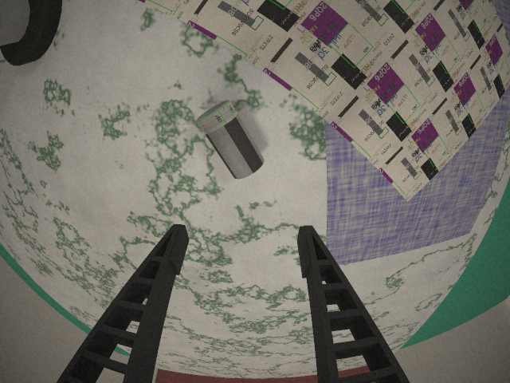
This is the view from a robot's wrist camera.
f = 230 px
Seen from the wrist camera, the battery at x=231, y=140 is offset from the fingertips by 0.008 m to the left.
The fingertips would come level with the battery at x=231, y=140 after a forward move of 0.045 m.
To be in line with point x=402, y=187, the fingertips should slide 0.144 m to the right.
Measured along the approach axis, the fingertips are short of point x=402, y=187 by 0.067 m.
